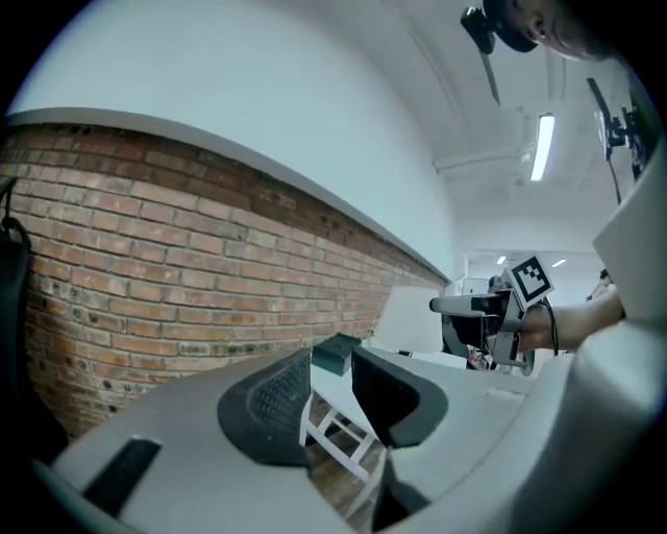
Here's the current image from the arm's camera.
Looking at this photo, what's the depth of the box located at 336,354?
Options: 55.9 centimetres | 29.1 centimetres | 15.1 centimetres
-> 55.9 centimetres
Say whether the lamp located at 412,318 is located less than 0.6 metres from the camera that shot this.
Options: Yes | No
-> Yes
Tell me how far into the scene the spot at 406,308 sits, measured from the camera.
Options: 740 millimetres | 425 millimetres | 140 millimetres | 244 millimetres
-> 425 millimetres
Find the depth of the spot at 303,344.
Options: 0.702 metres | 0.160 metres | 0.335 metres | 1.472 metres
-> 0.702 metres
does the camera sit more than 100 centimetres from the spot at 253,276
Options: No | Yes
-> No
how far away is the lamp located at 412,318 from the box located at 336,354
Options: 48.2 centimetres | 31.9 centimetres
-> 31.9 centimetres
